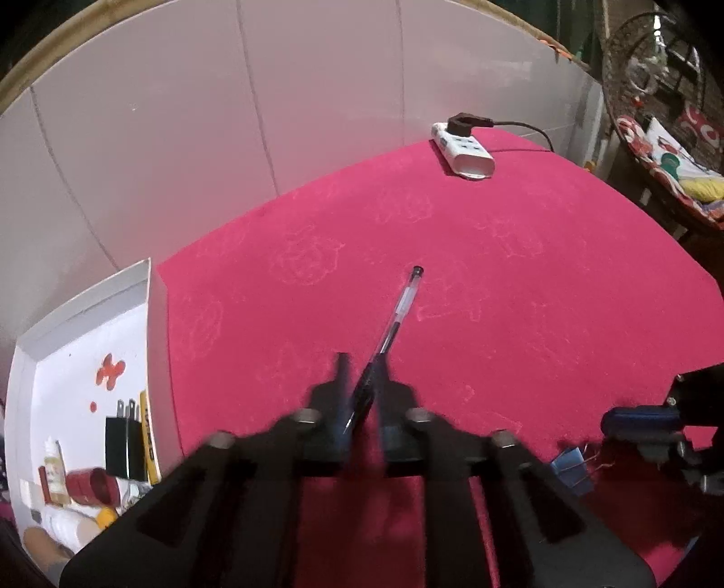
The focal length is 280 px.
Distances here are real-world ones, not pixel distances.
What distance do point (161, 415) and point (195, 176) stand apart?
0.209 metres

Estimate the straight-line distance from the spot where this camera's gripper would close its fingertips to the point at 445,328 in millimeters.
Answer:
76

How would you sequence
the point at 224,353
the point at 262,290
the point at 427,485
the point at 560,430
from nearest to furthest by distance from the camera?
the point at 427,485
the point at 560,430
the point at 224,353
the point at 262,290

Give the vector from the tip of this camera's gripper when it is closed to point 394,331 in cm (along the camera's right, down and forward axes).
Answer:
(2.4, -1.2, 4.8)

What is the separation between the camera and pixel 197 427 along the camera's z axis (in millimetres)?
142

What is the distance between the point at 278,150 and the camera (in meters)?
0.254

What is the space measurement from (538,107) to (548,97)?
0.096 meters

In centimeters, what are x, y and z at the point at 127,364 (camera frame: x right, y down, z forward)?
(-18.7, 5.6, 16.5)

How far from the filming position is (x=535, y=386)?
14.6cm

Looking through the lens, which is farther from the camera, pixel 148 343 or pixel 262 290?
pixel 262 290

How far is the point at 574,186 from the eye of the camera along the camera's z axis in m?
0.290

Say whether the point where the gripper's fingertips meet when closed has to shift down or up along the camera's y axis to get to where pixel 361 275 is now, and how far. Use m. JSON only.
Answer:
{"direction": "up", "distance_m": 0.050}

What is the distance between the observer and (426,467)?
0.204 feet

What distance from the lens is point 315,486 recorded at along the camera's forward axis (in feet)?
0.404

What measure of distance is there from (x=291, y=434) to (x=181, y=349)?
0.150 meters

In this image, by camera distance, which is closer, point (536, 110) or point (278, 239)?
point (278, 239)

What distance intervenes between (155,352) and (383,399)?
0.153 m

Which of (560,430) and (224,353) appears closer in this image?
(560,430)

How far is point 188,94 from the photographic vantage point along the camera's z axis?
15.8 centimetres

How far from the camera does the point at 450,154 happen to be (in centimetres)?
28.7

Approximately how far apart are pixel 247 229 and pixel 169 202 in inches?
3.44

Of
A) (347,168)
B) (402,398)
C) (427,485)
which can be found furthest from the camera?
(347,168)

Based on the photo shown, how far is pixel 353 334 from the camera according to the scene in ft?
0.589

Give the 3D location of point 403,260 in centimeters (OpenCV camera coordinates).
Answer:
(3.6, -2.8, 21.7)

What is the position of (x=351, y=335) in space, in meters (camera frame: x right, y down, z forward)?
(-0.004, 0.026, 0.179)

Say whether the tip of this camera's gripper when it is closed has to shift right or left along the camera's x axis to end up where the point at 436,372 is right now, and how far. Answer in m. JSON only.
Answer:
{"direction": "right", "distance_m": 0.048}

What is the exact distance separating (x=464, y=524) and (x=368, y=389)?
0.110 m
